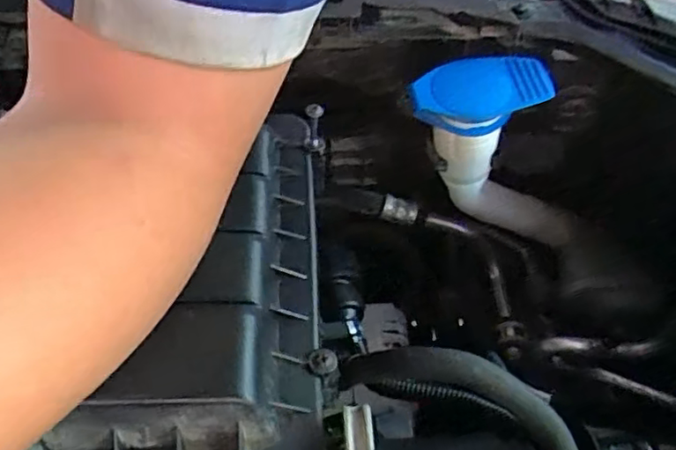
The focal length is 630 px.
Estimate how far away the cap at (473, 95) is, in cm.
45.7
